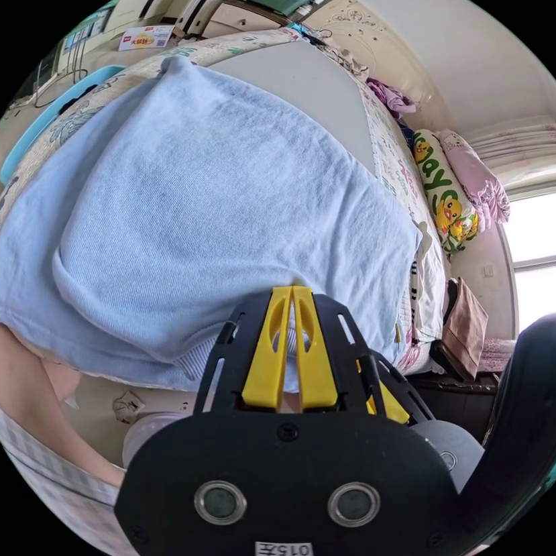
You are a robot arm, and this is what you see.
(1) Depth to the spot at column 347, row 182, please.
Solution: roughly 0.232m
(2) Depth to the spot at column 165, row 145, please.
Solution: roughly 0.113m
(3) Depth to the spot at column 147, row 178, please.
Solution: roughly 0.107m
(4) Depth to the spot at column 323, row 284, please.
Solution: roughly 0.214m
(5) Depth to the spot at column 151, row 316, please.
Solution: roughly 0.114m
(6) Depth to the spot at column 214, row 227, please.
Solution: roughly 0.145m
